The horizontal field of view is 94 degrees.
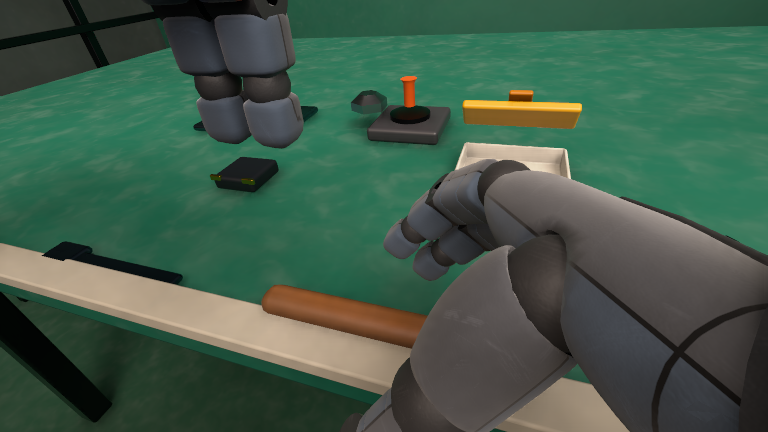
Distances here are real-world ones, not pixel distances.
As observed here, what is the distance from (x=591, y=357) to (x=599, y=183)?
0.336m

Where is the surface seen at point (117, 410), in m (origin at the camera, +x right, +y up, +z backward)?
(-0.774, -0.565, -1.055)

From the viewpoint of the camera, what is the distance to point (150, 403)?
3.493ft

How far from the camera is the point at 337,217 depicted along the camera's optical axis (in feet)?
1.078

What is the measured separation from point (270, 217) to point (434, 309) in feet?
0.921

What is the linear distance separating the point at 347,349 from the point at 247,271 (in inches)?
4.56

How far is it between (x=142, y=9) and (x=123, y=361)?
6.589ft

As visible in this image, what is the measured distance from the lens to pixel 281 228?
32.2 centimetres

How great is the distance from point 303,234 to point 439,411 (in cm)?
25.0

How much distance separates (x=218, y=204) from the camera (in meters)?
0.364

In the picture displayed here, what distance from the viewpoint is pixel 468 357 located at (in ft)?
0.234

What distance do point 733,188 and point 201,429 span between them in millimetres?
1212

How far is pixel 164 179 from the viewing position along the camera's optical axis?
418 millimetres

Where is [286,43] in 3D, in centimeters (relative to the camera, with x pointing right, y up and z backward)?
(-2.9, 5.1, -10.8)

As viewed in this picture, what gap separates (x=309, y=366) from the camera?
0.204 meters

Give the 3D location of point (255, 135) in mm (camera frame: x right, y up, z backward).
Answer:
(-42, 27, -120)

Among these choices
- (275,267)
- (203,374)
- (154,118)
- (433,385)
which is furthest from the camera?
(203,374)

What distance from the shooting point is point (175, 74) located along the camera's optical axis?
2.836 feet

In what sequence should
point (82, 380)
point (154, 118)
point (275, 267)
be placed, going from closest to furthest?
1. point (275, 267)
2. point (154, 118)
3. point (82, 380)

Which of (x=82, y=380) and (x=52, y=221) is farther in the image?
(x=82, y=380)

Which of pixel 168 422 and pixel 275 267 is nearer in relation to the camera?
pixel 275 267

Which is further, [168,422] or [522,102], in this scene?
[168,422]

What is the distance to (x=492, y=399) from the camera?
0.234 feet
